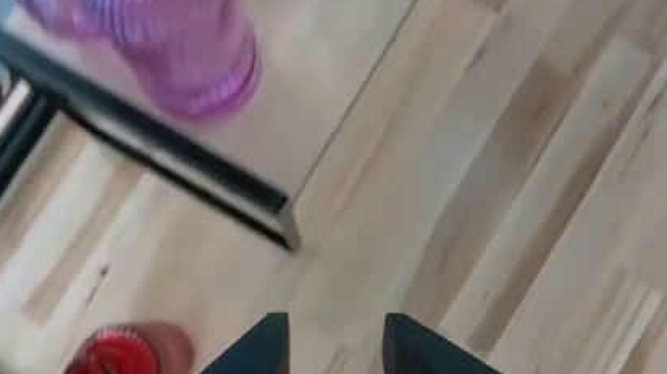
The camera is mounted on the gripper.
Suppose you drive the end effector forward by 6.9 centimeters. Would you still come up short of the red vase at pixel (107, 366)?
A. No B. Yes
B. Yes

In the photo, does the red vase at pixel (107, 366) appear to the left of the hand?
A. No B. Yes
B. Yes

